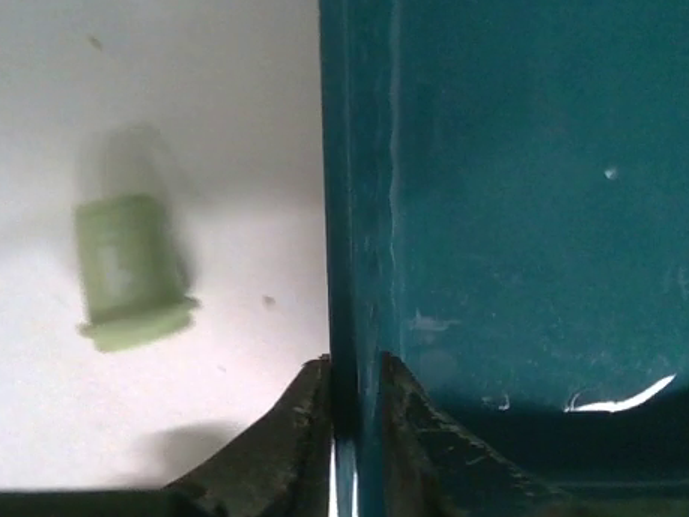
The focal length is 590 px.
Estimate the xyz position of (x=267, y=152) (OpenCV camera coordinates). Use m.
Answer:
(-0.023, -0.032, 0.178)

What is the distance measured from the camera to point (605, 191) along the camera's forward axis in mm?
175

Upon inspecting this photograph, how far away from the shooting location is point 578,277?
0.18 metres

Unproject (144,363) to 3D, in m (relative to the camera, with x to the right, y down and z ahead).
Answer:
(-0.069, 0.036, 0.198)

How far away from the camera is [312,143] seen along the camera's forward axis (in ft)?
0.58

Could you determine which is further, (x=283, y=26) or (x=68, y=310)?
(x=68, y=310)

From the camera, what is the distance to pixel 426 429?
0.315ft

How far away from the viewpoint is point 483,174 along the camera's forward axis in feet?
0.57

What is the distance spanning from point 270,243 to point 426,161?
5.4 cm

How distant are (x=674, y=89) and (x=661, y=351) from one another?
3.11 inches

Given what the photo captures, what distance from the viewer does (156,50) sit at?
0.563ft

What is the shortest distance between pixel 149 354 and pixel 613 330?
0.497 ft

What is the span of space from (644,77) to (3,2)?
186 millimetres

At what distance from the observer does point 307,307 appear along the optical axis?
190mm

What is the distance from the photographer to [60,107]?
177 millimetres

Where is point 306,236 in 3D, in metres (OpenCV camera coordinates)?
(-0.012, -0.007, 0.184)

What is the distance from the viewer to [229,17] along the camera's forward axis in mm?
169

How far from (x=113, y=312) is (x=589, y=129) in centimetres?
14.5

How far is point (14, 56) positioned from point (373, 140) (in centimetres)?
11.2
